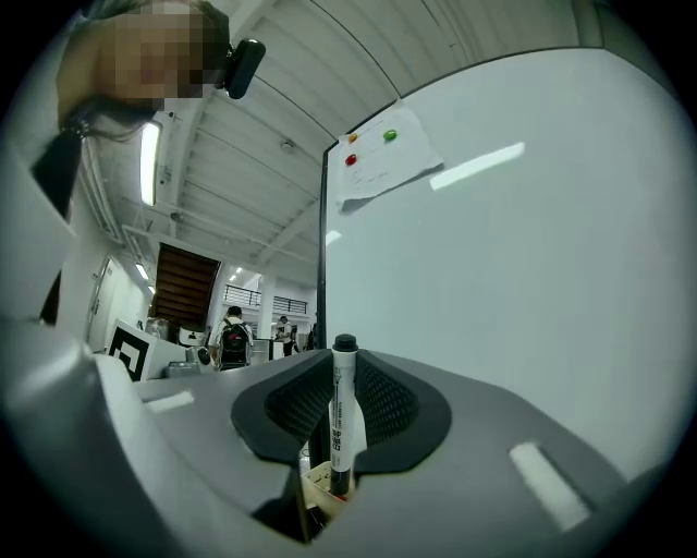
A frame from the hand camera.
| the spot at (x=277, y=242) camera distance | 255.0 centimetres. |
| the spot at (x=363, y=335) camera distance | 19.7 centimetres. |
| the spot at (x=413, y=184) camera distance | 20.5 centimetres. |
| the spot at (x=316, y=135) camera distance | 122.0 centimetres. |
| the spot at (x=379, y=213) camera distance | 23.0 centimetres. |
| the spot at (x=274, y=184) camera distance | 168.0 centimetres. |
